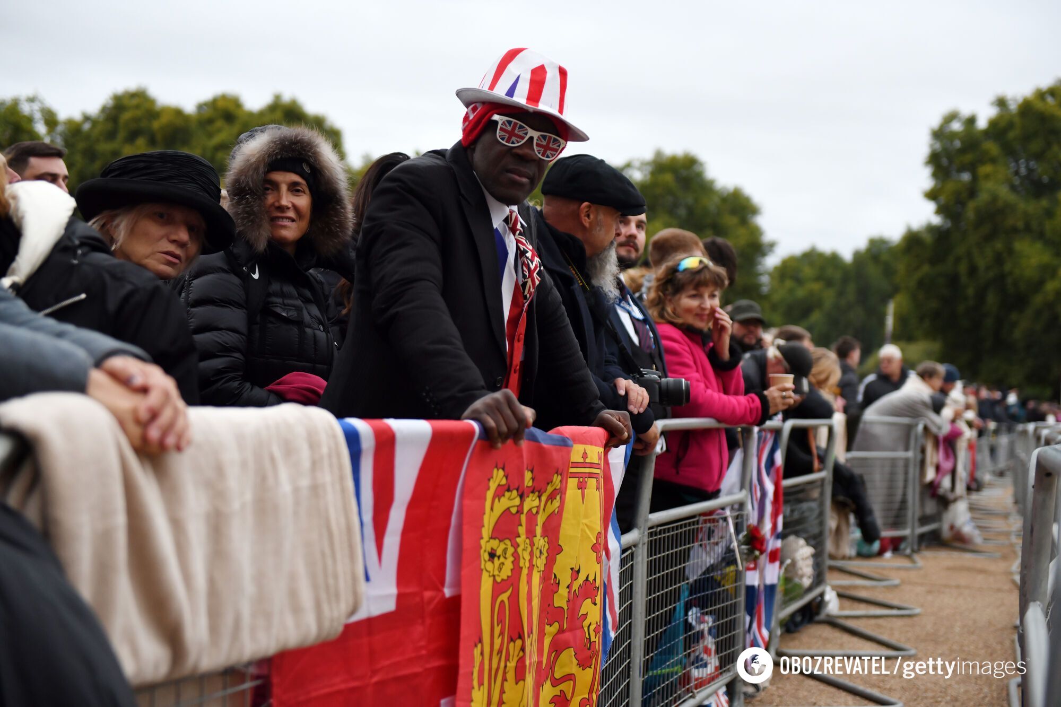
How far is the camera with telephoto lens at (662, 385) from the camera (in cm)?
418.8
